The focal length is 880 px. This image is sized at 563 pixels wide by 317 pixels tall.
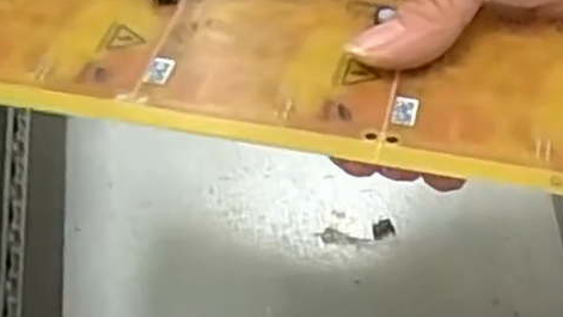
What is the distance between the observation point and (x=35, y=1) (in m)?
0.280

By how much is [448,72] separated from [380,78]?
20 millimetres

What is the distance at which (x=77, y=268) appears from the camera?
41.5 cm

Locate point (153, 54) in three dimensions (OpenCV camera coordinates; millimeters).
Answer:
(-38, -31, 261)

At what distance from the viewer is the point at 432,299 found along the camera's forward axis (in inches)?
15.35

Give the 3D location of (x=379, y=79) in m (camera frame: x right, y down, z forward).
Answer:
(0.028, -0.023, 0.250)

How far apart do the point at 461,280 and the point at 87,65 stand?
0.670ft

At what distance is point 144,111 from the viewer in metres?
0.247

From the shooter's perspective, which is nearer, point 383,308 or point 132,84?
point 132,84

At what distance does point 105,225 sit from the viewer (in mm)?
413

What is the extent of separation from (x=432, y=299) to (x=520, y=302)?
39mm

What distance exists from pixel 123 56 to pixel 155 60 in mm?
11

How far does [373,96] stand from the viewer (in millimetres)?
247

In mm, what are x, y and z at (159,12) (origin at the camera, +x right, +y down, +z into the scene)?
(-38, -46, 275)

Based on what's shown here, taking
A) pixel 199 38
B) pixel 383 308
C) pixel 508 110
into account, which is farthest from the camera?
pixel 383 308

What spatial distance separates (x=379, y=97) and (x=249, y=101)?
1.45 inches

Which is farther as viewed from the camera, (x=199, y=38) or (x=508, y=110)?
(x=199, y=38)

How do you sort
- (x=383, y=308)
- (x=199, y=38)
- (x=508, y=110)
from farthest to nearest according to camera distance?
(x=383, y=308)
(x=199, y=38)
(x=508, y=110)

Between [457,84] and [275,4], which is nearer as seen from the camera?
[457,84]

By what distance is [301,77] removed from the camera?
0.828 ft

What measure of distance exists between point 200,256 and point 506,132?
0.669 ft

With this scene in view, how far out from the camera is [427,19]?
0.804 ft

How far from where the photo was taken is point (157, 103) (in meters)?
0.248
